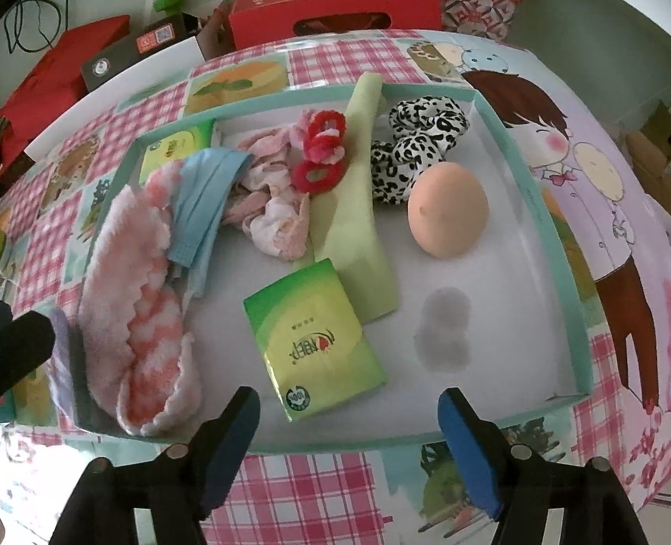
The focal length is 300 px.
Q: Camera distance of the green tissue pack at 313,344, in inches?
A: Maybe 4.8 inches.
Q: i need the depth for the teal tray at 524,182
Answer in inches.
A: Somewhere near 6.1 inches.
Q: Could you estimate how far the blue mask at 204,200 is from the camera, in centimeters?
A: Roughly 15.2 centimeters.
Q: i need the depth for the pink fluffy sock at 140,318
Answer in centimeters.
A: 12.8 centimeters.
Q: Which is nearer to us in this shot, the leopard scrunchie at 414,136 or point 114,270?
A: Should be point 114,270.
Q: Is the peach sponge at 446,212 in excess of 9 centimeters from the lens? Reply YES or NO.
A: YES
